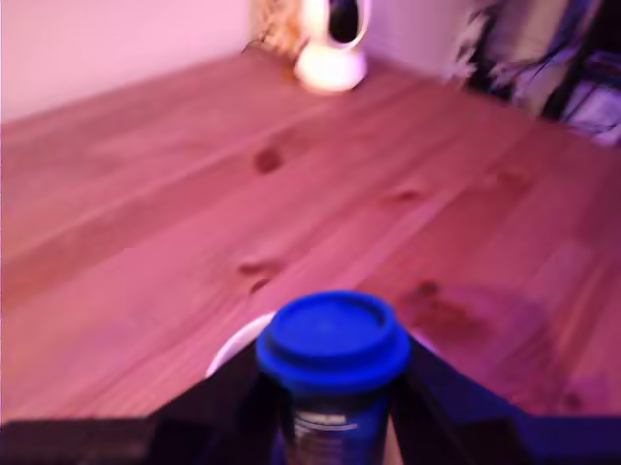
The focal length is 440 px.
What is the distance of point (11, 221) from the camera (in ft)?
1.080

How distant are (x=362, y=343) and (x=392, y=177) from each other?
0.340 meters

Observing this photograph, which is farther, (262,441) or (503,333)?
(503,333)

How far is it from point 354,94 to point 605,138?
1.080 metres

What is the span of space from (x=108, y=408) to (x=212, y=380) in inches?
7.04

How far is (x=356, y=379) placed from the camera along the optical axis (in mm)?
83

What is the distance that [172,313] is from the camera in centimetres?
28.1

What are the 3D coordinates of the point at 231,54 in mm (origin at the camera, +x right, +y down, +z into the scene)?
(-111, -246, 594)

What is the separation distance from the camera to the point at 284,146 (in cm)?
43.7

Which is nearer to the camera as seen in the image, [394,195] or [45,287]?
[45,287]

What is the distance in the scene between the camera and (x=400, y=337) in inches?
3.78

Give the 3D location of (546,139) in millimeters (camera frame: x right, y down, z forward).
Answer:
(260, -109, 491)

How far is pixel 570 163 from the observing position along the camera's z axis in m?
0.456

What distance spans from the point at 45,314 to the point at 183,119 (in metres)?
0.254

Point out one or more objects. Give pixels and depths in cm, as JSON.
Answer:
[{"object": "blue capsule", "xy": [334, 342], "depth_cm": 8.8}]

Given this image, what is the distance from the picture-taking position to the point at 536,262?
343 millimetres

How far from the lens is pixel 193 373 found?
9.93 inches

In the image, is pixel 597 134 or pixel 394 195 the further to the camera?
pixel 597 134
